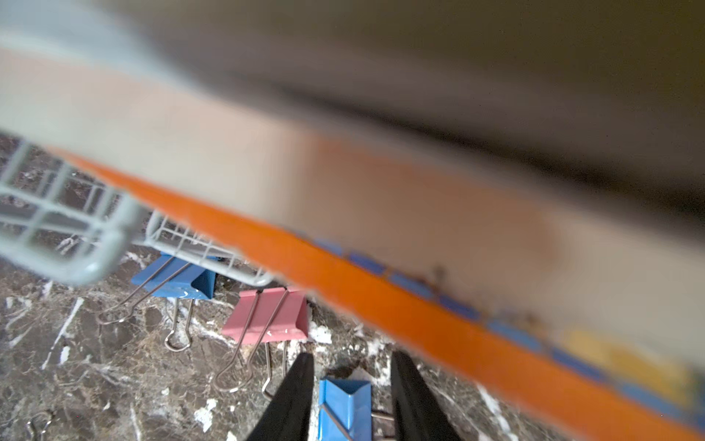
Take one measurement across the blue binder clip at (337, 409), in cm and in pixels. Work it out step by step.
True size ≈ 3.2 cm
Opposite edges: (320, 409), (371, 409)
Size in pixels = 371 - 320 = 51 px
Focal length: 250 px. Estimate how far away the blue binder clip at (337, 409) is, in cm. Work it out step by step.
Distance from the camera = focal length * true size / size in pixels = 250 * 3.2 / 51 = 15.7 cm
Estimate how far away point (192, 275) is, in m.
0.177
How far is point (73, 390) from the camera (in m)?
0.193
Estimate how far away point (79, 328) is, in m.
0.204
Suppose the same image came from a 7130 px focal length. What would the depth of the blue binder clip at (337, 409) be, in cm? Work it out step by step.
Distance from the camera = focal length * true size / size in pixels = 7130 * 3.2 / 51 = 447.4 cm
